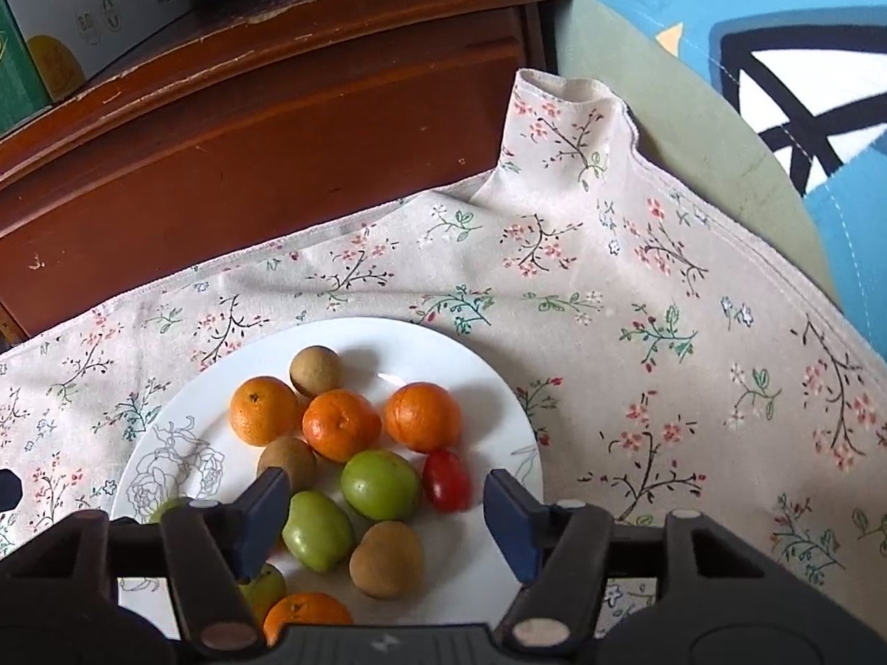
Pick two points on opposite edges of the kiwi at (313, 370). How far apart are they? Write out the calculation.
Actual span: about 2.7 cm
Edge pixels: (291, 380), (340, 360)
Apparent span = sqrt((340 - 291)^2 + (380 - 360)^2) = 53 px
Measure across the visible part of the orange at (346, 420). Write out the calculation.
Actual span: about 3.3 cm
Edge pixels: (307, 442), (372, 406)
Apparent span = sqrt((372 - 307)^2 + (442 - 406)^2) = 74 px
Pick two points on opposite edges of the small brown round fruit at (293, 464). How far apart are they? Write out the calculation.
Actual span: about 2.6 cm
Edge pixels: (263, 449), (315, 475)
Apparent span = sqrt((315 - 263)^2 + (475 - 449)^2) = 58 px
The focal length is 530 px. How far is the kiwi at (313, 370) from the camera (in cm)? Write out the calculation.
Depth = focal length * actual span / apparent span = 530 * 2.7 / 53 = 27.0 cm
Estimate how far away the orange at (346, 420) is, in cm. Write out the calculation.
Depth = focal length * actual span / apparent span = 530 * 3.3 / 74 = 23.6 cm
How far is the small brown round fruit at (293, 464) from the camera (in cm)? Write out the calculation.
Depth = focal length * actual span / apparent span = 530 * 2.6 / 58 = 23.8 cm
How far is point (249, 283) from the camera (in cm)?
34.2
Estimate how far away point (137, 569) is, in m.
0.085
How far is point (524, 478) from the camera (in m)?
0.206
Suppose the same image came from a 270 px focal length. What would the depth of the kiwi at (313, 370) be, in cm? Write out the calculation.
Depth = focal length * actual span / apparent span = 270 * 2.7 / 53 = 13.8 cm
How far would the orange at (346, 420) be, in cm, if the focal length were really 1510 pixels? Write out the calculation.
Depth = focal length * actual span / apparent span = 1510 * 3.3 / 74 = 67.3 cm
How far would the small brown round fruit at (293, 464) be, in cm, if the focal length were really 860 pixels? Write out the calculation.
Depth = focal length * actual span / apparent span = 860 * 2.6 / 58 = 38.6 cm
